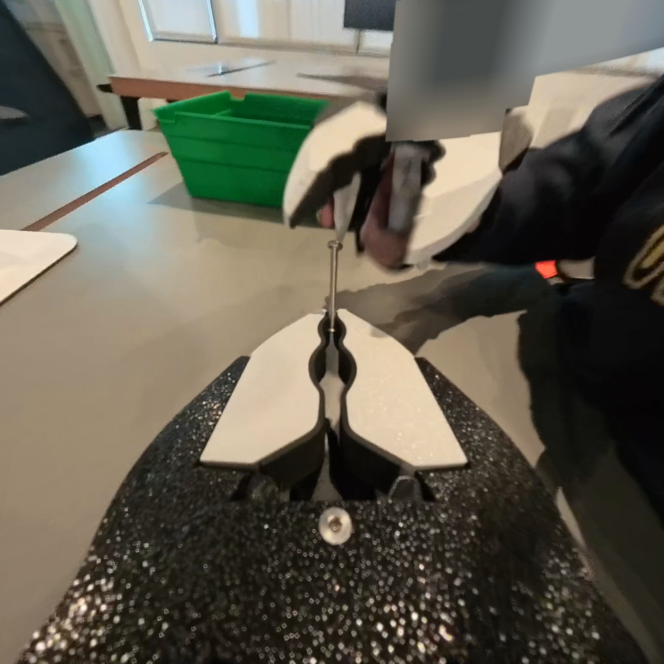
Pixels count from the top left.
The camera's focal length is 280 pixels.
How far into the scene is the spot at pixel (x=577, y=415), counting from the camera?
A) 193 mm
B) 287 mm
A
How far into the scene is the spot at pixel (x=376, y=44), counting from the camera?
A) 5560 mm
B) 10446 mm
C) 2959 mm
C
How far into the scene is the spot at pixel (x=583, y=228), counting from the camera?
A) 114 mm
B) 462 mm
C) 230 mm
C
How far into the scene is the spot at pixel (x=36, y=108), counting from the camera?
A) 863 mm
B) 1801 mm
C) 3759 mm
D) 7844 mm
A
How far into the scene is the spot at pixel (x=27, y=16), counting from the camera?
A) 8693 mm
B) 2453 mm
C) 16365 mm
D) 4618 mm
B
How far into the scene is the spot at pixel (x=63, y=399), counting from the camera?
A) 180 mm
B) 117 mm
A
